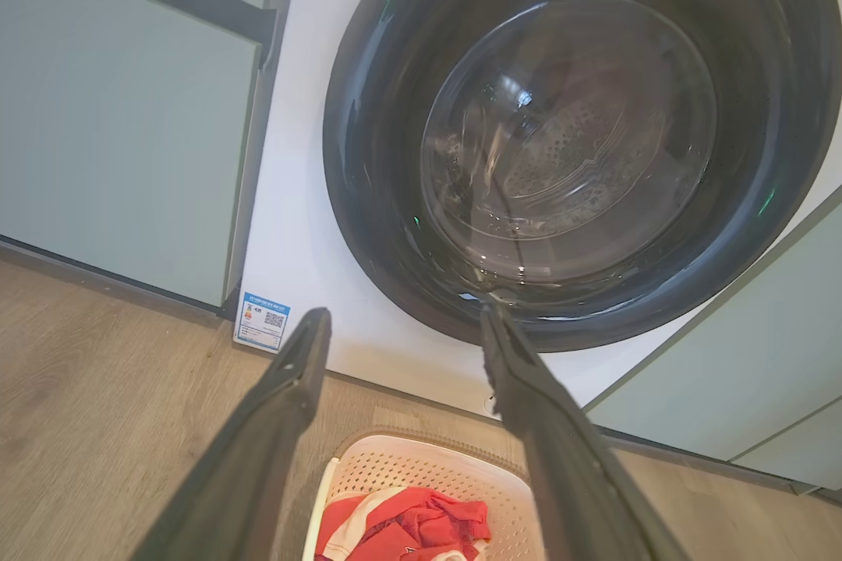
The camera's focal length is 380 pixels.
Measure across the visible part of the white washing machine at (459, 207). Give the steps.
Physical span ≈ 65.9 cm
Edge pixels: (253, 207), (816, 207)
Span in pixels = 816 - 253 = 563 px
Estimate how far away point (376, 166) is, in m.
0.402
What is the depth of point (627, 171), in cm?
42.7
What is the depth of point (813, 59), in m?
0.294
